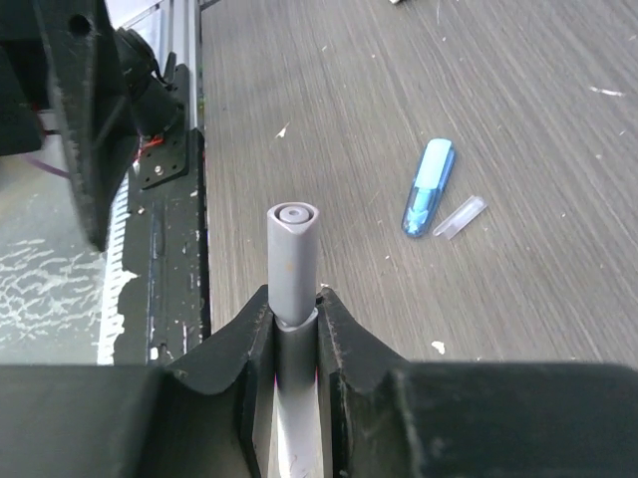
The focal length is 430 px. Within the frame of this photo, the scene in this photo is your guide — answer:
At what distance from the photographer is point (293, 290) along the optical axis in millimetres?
106

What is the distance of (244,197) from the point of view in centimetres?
44.8

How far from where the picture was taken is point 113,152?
192 millimetres

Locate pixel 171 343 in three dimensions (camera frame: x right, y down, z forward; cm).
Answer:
(-13.9, 9.8, 39.9)

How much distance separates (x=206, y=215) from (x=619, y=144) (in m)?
0.373

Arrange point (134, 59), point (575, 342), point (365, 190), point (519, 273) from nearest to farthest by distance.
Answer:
1. point (575, 342)
2. point (519, 273)
3. point (365, 190)
4. point (134, 59)

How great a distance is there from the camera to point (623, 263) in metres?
0.287

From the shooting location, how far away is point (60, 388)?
0.105 ft

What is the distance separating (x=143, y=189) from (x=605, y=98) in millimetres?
470

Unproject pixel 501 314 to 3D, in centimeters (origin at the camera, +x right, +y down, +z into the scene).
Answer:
(12.6, 5.2, 30.2)

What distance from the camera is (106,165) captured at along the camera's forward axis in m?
0.184

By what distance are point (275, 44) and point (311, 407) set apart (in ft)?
1.683

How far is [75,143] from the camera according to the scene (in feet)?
0.491

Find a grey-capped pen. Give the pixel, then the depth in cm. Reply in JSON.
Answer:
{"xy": [292, 254], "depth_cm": 10.0}

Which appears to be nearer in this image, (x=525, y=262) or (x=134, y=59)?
(x=525, y=262)

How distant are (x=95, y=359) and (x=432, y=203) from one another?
0.359 m

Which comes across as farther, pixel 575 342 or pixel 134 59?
pixel 134 59

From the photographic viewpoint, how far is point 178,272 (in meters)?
0.435
